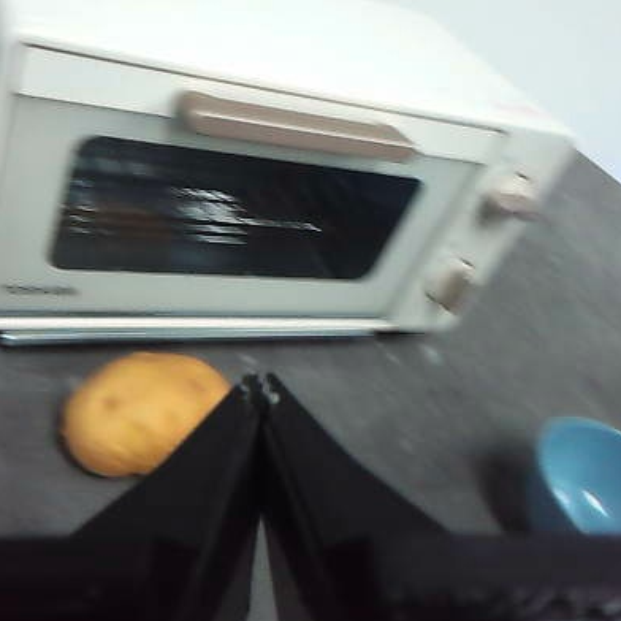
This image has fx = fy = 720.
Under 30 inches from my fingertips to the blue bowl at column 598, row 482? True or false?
true

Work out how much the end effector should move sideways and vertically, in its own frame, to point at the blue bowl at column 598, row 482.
8.9 inches to the right, 9.6 inches down

